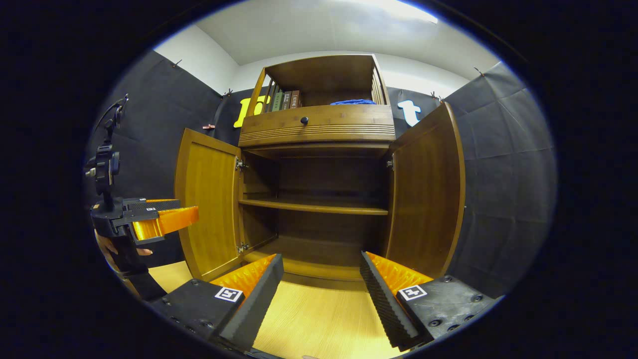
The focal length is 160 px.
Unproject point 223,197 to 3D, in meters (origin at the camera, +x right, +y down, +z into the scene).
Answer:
(-0.326, 0.053, 0.467)

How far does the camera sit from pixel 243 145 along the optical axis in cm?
54.2

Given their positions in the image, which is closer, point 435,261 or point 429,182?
point 435,261

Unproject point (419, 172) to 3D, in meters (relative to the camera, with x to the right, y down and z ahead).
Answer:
(0.200, -0.024, 0.277)

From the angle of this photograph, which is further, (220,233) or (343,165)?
(343,165)

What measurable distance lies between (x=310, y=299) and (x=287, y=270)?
0.524 ft

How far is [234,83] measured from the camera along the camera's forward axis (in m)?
1.33

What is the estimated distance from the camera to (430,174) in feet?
0.77

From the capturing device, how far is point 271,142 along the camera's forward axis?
51.9 centimetres

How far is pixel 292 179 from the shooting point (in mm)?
874

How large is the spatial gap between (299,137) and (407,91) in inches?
46.71

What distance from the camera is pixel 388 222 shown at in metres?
0.45

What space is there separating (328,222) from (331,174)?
11.66 inches

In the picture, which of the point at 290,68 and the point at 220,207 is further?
the point at 290,68

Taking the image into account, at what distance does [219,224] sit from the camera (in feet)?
1.46

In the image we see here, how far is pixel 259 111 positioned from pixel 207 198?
870mm

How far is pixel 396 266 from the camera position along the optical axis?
0.10 metres

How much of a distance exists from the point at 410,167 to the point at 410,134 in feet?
0.28

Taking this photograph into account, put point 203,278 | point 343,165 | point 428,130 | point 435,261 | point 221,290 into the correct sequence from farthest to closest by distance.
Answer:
point 343,165 → point 203,278 → point 428,130 → point 435,261 → point 221,290

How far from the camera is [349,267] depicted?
57.6 centimetres

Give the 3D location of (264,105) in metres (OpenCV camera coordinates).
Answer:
(-0.290, -0.459, 0.711)

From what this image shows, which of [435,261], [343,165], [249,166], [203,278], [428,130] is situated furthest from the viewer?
[343,165]

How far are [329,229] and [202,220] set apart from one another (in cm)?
64.4
